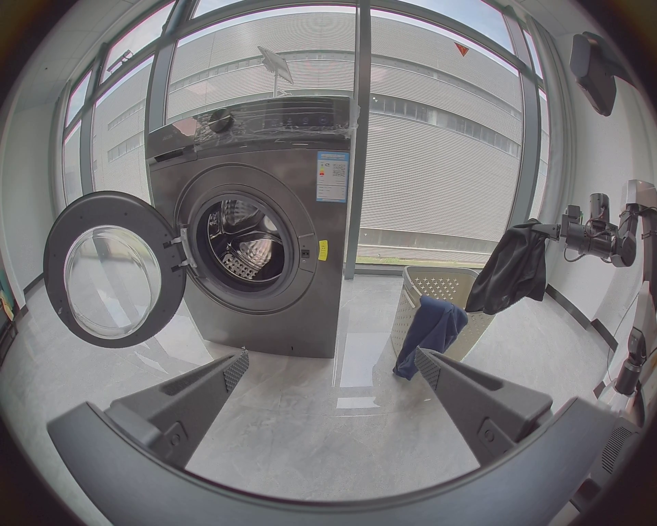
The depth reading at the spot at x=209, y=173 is 36.4 centimeters.
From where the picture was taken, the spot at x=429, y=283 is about 69.7 centimeters away.
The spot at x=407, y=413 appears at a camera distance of 45.8 centimeters.
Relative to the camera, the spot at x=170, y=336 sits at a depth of 65.5 centimeters.
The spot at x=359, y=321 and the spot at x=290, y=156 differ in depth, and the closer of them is the spot at x=290, y=156.
